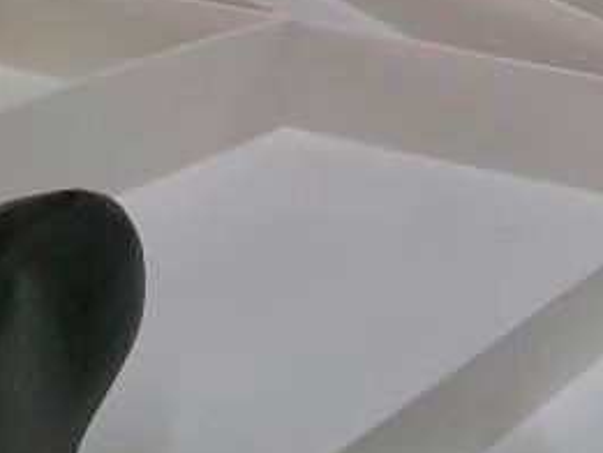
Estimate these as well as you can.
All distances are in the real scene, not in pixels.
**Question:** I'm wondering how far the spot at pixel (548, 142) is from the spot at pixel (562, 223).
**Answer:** 2.2 centimetres

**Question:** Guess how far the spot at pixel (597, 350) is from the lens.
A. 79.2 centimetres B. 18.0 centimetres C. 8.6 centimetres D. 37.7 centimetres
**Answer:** B. 18.0 centimetres

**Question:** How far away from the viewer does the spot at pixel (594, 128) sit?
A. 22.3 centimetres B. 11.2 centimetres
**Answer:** A. 22.3 centimetres

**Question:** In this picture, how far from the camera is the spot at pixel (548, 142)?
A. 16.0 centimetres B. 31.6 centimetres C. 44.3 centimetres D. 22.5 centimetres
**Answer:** D. 22.5 centimetres

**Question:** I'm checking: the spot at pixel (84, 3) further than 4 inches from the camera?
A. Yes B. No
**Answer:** A. Yes

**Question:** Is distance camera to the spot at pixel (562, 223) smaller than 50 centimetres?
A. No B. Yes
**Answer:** B. Yes

